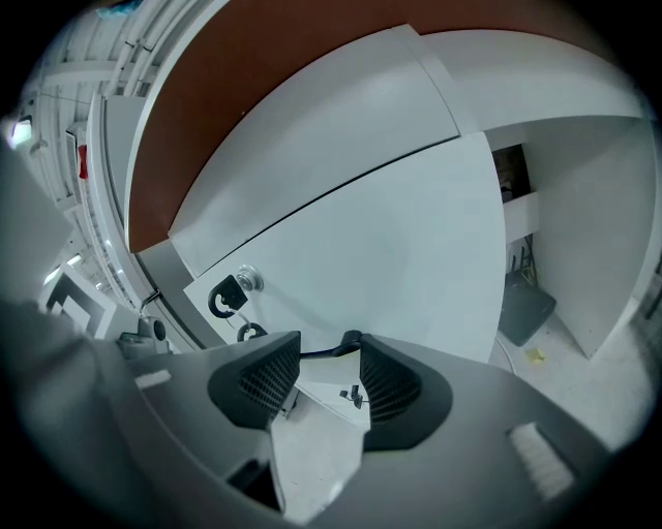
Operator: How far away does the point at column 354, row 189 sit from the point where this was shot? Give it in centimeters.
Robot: 8.7 centimeters
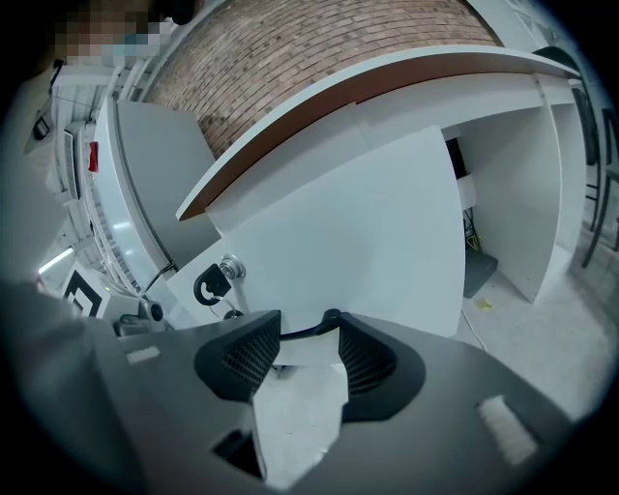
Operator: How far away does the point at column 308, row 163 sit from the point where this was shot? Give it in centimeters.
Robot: 18.7 centimeters
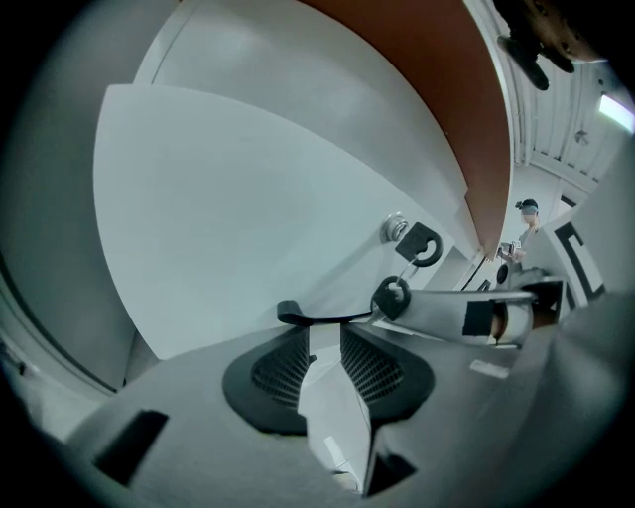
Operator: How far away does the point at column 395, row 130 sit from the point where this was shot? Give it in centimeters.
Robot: 7.7 centimeters
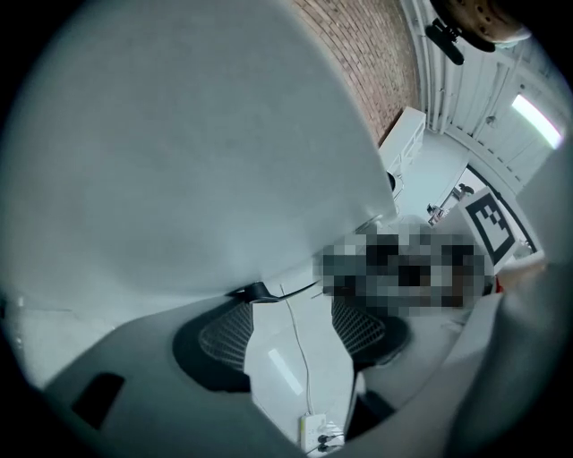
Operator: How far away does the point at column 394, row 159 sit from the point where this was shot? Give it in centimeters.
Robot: 123.0 centimeters
